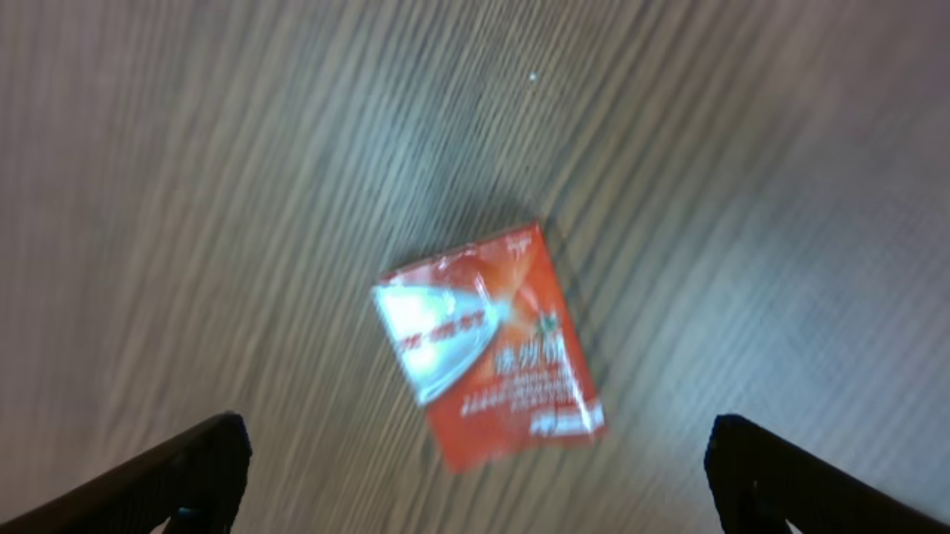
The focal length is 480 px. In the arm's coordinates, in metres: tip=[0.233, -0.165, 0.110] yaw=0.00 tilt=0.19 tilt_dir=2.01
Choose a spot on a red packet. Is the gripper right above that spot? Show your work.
Red packet: pixel (472, 309)
Going straight down, the gripper lands at: (491, 297)
Offset right in the picture ≈ -0.007 m
Offset up in the picture ≈ -0.005 m
Picture right, in the arm's axes = (cos(yaw), sin(yaw)) = (cos(0.00), sin(0.00)) = (1.000, 0.000)
Picture up, in the arm's axes = (-sin(yaw), cos(yaw)) = (0.000, 1.000)
Move = offset right × picture right + offset up × picture up = -0.007 × (1.000, 0.000) + (-0.005) × (0.000, 1.000) = (-0.007, -0.005) m
New position = tip + move = (0.233, -0.165) + (-0.007, -0.005) = (0.226, -0.170) m
Distance to move = √((-0.007)² + (-0.005)²) = 0.009 m
Lined up (within 0.02 m)? 0.009 < 0.02, so yes
